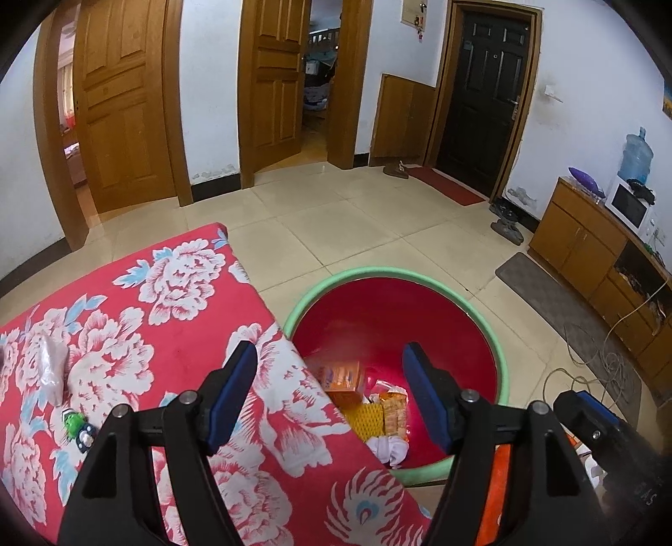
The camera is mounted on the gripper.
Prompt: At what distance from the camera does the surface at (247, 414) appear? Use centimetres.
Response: About 16.4 cm

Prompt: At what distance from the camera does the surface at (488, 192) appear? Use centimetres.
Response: About 206.2 cm

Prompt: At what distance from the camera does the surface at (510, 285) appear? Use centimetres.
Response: About 114.6 cm

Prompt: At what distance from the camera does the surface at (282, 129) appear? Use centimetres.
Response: About 198.0 cm

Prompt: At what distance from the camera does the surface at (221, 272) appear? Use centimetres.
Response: About 27.2 cm

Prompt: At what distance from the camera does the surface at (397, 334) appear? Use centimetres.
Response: About 37.3 cm

